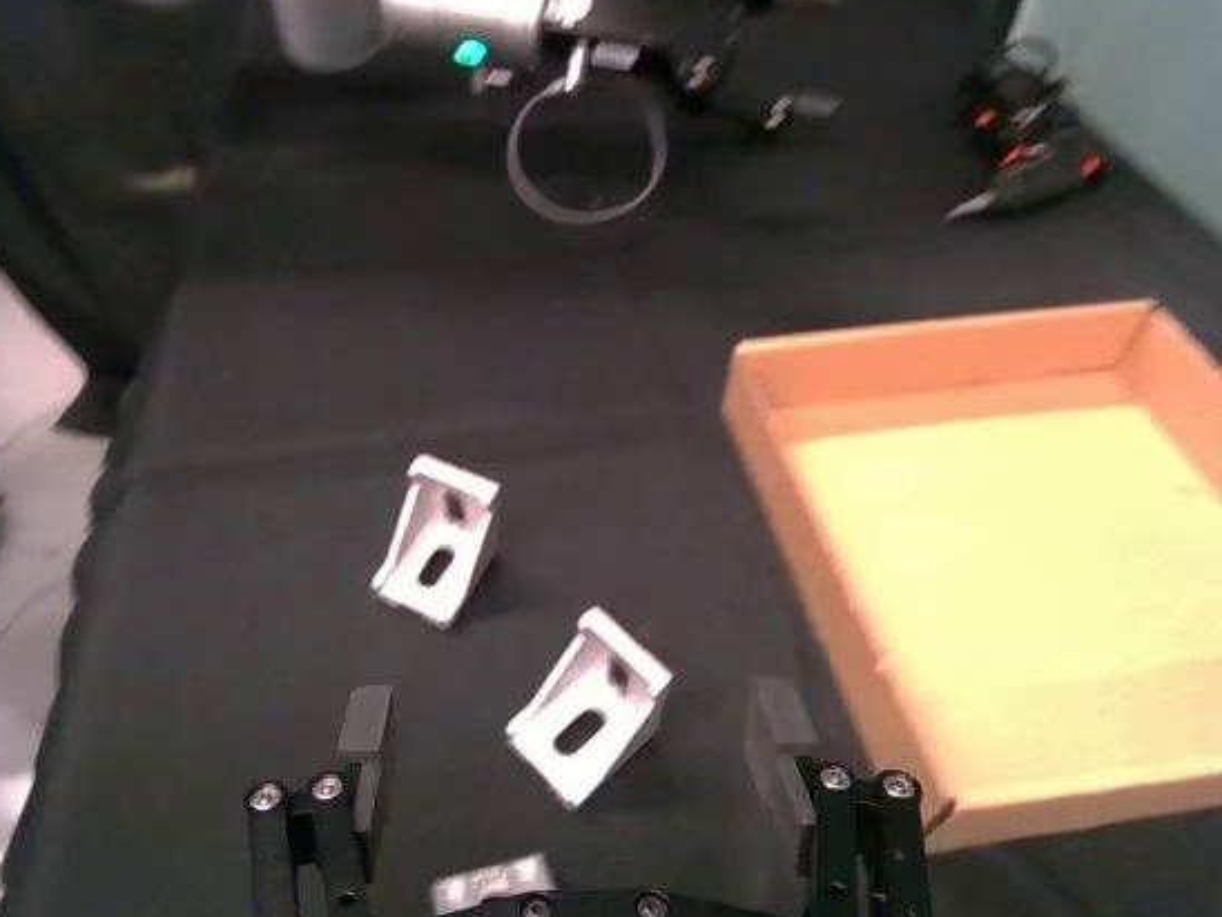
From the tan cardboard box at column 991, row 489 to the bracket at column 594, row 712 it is 8.0 in.
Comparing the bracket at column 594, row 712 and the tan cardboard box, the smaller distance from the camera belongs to the bracket.
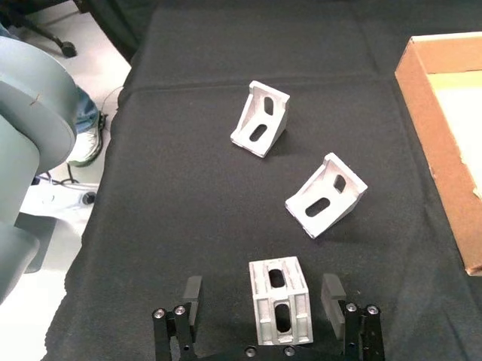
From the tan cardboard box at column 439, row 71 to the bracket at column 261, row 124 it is 7.3 in.
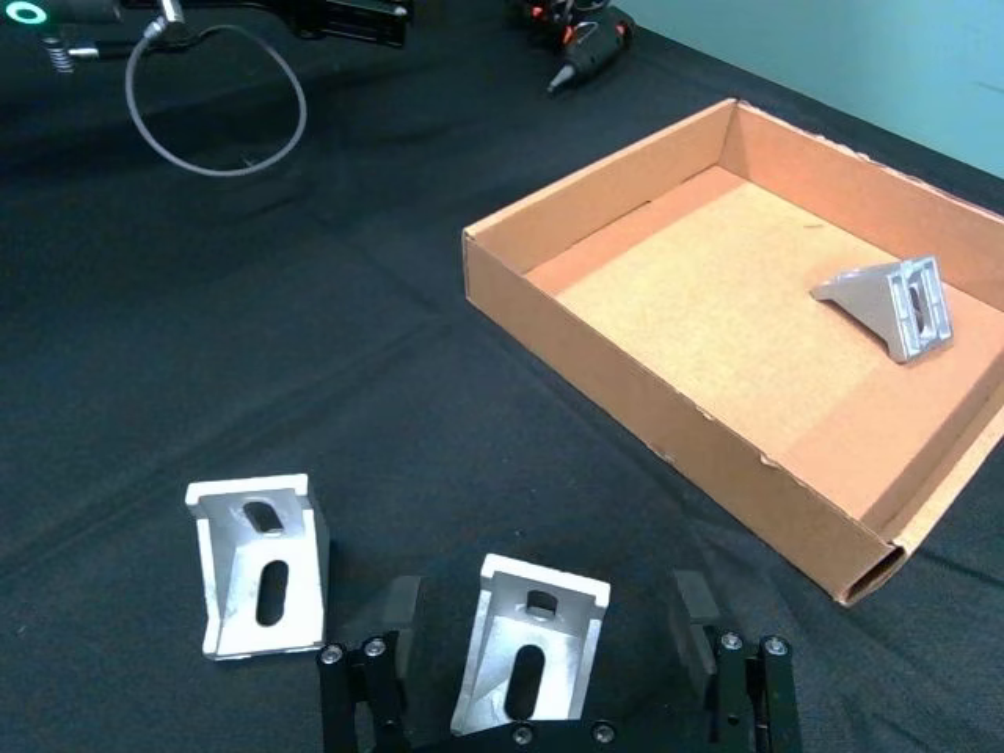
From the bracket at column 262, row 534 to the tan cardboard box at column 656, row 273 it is 8.6 in.
